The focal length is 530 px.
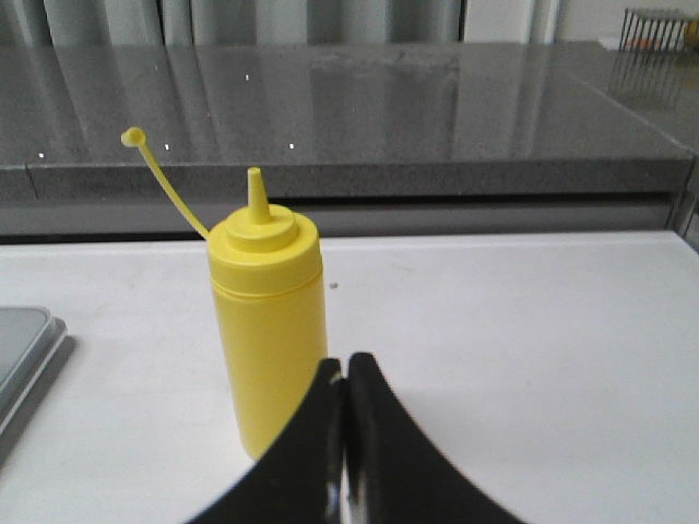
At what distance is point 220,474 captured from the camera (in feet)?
1.116

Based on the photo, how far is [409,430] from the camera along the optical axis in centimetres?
8.2

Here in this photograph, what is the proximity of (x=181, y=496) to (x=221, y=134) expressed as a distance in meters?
0.401

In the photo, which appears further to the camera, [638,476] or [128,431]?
[128,431]

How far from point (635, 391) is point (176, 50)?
95.7cm

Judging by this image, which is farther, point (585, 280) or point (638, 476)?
point (585, 280)

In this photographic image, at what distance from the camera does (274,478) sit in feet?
0.233

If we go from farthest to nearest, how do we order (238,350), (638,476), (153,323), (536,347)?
1. (153,323)
2. (536,347)
3. (638,476)
4. (238,350)

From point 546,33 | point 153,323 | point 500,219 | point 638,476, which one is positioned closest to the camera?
point 638,476

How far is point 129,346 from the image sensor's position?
0.446 metres

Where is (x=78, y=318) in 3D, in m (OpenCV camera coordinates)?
(-0.246, 0.060, 0.481)

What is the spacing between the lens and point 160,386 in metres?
0.406

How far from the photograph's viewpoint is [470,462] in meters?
0.342

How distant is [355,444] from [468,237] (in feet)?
1.657

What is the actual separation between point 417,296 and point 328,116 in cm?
28.2

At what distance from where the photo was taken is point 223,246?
0.907 ft

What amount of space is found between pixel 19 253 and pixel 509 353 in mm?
512

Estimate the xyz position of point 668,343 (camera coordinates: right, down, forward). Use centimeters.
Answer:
(25.2, 7.4, 43.2)

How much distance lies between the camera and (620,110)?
0.655m

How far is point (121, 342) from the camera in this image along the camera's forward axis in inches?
17.80

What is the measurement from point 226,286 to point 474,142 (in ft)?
1.257

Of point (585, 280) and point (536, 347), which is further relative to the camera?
point (585, 280)

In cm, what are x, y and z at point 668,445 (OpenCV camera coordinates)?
(20.4, 12.6, 34.9)
